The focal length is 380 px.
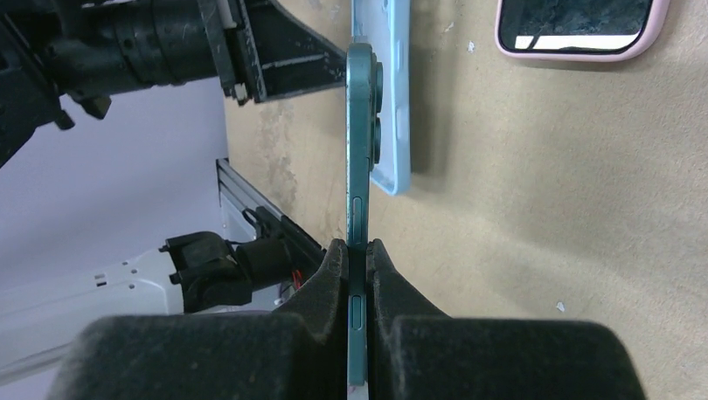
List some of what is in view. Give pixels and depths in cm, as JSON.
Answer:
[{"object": "case", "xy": [392, 87], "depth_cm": 25.7}, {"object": "phone", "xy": [359, 148], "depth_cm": 11.5}]

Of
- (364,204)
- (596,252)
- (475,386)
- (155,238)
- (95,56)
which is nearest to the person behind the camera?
(475,386)

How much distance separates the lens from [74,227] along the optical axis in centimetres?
61.4

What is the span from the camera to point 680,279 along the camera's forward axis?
0.167 metres

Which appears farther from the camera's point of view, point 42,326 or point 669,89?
point 42,326

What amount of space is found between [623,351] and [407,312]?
49 mm

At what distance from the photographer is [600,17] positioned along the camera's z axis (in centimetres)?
16.3

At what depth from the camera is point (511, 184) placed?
228 millimetres

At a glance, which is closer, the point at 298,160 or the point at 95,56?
the point at 95,56

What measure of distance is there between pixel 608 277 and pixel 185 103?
641 mm

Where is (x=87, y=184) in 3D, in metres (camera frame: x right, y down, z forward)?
(-0.418, -0.024, 0.602)

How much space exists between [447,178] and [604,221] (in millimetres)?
105

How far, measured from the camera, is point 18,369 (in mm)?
344

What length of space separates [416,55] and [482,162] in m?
0.091

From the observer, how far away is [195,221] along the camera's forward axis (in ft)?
2.400

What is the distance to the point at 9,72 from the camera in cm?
22.0

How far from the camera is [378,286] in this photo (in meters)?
0.095

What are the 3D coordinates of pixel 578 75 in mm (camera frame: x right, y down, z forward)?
(111, -62, 185)
